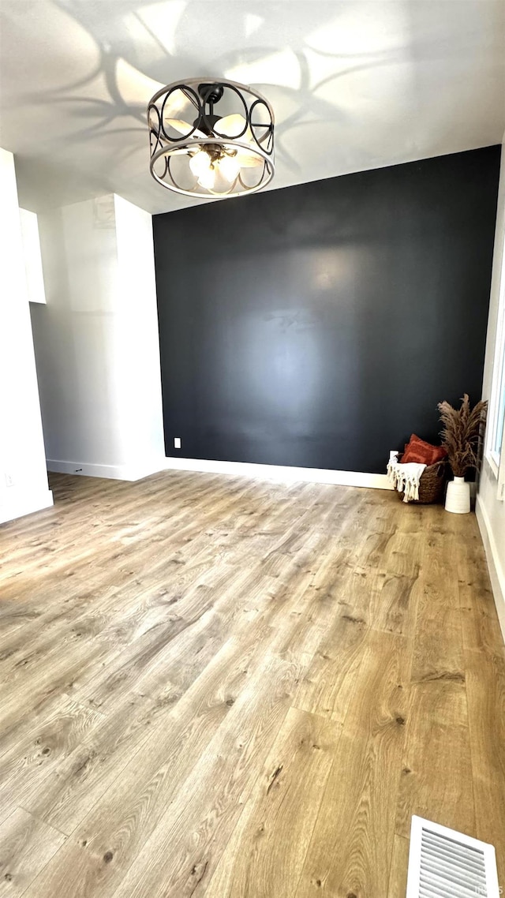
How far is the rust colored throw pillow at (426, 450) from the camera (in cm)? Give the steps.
Opposite edges: (405, 444), (442, 459)
Actual size ≈ 33.7 cm
Size in pixels = √((442 − 405)² + (459 − 444)²) = 40 px
Focal length ≈ 400 px
Distance = focal length × actual size ÷ size in pixels = 400 × 33.7 ÷ 40 = 337.0 cm
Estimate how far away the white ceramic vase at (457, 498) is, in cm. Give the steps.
Opposite edges: (457, 477), (457, 514)
Actual size ≈ 29.6 cm
Size in pixels = 514 − 477 = 37 px
Distance = focal length × actual size ÷ size in pixels = 400 × 29.6 ÷ 37 = 320.0 cm
